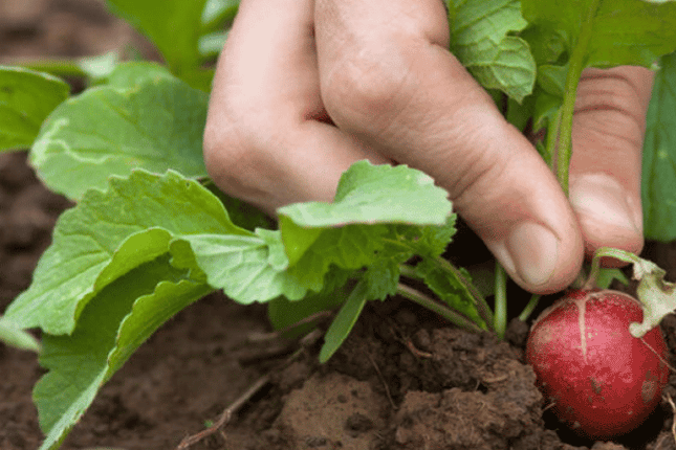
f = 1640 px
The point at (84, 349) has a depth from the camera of 31 centimetres.
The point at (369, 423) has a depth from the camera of 31 centimetres.
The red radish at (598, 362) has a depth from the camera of 30 centimetres.
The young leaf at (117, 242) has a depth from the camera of 30 centimetres.
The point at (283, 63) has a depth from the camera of 32 centimetres.
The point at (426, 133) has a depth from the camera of 30 centimetres.
